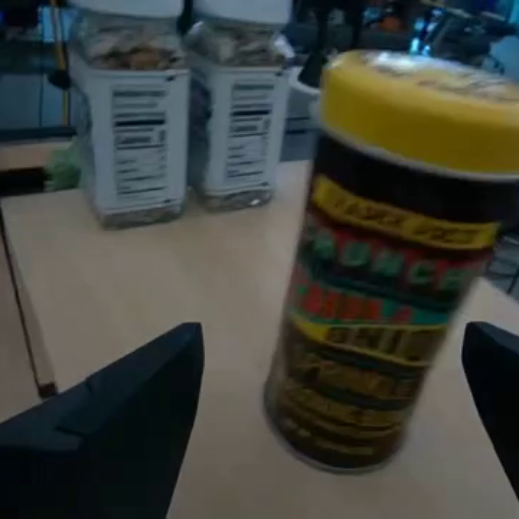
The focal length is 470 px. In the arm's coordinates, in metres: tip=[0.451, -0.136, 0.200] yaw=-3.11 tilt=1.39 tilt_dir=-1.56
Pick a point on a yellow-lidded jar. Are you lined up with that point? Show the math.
Yellow-lidded jar: pixel (402, 260)
Spot straight below the gripper: (301, 484)
Gap right in the picture ≈ 0.012 m
Gap up in the picture ≈ 0.006 m
Picture right, in the arm's axes = (cos(yaw), sin(yaw)) = (cos(-3.11), sin(-3.11)) = (-1.000, -0.032)
Picture up, in the arm's axes = (-sin(yaw), cos(yaw)) = (0.032, -1.000)
Move = gap right × picture right + gap up × picture up = 0.012 × (-1.000, -0.032) + 0.006 × (0.032, -1.000) = (-0.012, -0.006) m
New position = tip + move = (0.451, -0.136) + (-0.012, -0.006) = (0.439, -0.142) m
Distance to move = √((-0.012)² + (-0.006)²) = 0.013 m
Lined up (within 0.02 m)? 0.013 < 0.02, so yes
